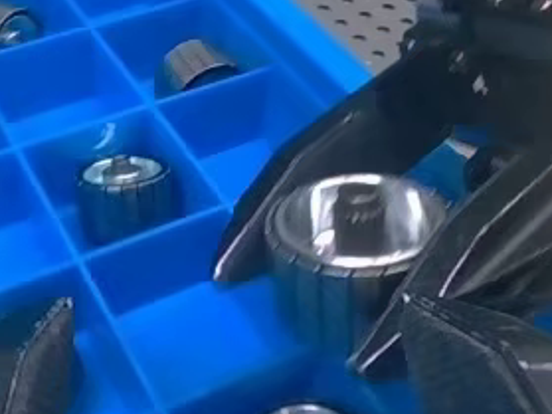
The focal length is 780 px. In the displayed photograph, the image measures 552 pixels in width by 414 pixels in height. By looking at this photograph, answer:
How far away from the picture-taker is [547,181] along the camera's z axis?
143mm

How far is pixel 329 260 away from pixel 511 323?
6.0 cm

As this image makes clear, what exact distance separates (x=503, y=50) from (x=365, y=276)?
2.39 inches

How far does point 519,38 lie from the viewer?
0.544 feet

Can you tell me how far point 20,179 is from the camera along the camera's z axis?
0.26 m

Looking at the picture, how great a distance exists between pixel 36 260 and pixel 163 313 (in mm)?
48

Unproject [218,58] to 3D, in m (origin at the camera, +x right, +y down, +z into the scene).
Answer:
(-0.022, -0.055, 0.293)

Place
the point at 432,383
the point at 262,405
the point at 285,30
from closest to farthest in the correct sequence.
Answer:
the point at 432,383
the point at 262,405
the point at 285,30

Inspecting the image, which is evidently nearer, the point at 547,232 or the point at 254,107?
the point at 547,232

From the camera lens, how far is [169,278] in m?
0.24

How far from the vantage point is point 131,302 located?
0.789 feet

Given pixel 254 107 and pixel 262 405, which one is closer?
pixel 262 405

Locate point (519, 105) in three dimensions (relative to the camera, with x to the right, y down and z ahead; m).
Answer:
(0.050, -0.021, 0.172)

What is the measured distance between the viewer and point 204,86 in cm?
29.5

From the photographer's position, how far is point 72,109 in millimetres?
309

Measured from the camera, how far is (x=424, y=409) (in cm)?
10.2

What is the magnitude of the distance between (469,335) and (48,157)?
0.20 metres

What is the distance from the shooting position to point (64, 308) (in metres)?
0.10

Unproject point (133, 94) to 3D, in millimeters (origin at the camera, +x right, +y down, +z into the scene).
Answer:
(-52, -41, 279)

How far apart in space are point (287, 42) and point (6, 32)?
0.12 metres

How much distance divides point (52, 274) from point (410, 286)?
0.12 m

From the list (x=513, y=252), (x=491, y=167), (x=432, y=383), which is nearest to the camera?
(x=432, y=383)

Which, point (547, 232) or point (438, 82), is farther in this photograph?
point (438, 82)
